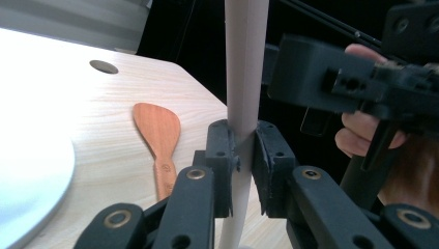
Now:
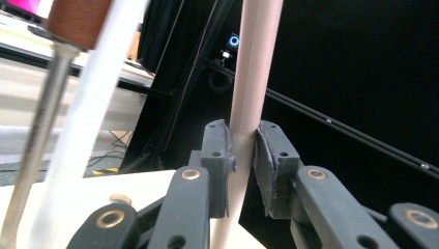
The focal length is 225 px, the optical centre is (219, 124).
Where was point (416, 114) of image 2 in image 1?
out of view
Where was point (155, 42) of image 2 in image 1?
out of view
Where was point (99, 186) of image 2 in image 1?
[76, 51]
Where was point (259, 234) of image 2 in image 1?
hidden
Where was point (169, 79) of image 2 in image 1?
out of view
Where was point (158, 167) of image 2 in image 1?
hidden
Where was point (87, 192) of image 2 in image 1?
[59, 51]
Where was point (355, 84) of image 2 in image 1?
out of view
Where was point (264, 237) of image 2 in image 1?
hidden
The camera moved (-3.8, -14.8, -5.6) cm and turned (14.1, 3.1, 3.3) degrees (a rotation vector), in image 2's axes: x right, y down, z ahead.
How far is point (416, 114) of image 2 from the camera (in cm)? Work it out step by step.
Same point in image 1: out of view, so can't triangulate
Depth ≈ 92.3 cm
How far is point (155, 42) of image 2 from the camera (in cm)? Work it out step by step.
Same point in image 1: out of view, so can't triangulate
Depth ≈ 184.3 cm
